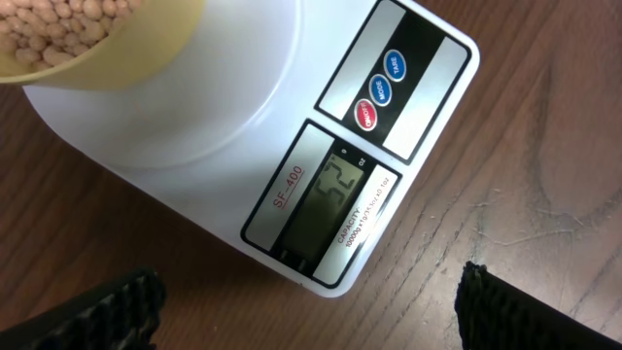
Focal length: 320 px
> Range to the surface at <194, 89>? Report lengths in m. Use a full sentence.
The surface at <194, 89> has a depth from the camera of 0.143 meters.
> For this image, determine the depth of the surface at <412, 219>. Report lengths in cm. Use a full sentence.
Measured from the camera, the surface at <412, 219> is 17.3 centimeters away.
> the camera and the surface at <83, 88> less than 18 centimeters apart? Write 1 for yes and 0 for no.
1
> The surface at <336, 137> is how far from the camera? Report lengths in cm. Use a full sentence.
From where the picture was taken, the surface at <336, 137> is about 15.7 centimeters away.
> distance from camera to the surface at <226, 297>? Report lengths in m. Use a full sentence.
The distance from the camera to the surface at <226, 297> is 0.177 meters.
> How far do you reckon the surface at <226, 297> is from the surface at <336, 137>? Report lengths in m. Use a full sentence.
The surface at <226, 297> and the surface at <336, 137> sit about 0.108 meters from each other.
